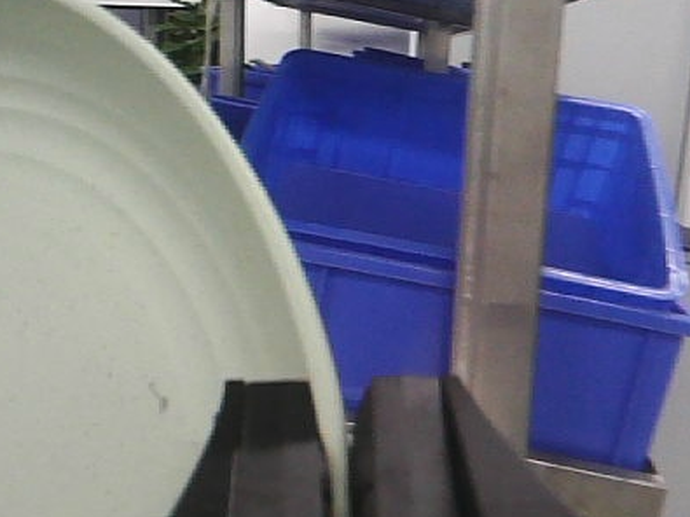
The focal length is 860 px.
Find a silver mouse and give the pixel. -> no silver mouse visible
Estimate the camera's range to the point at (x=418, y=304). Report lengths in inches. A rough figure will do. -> 30
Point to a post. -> (x=519, y=110)
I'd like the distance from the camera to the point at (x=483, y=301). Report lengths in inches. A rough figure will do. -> 28
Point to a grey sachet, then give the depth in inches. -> no grey sachet in view
